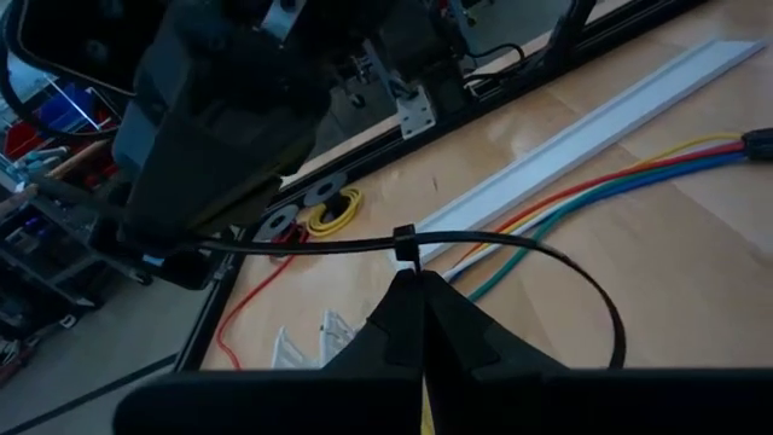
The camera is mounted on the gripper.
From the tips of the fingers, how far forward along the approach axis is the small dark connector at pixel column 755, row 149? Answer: 17.4 cm.
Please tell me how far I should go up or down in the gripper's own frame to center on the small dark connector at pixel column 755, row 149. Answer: 1.1 cm up.
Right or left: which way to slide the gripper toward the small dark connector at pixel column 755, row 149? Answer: Right.
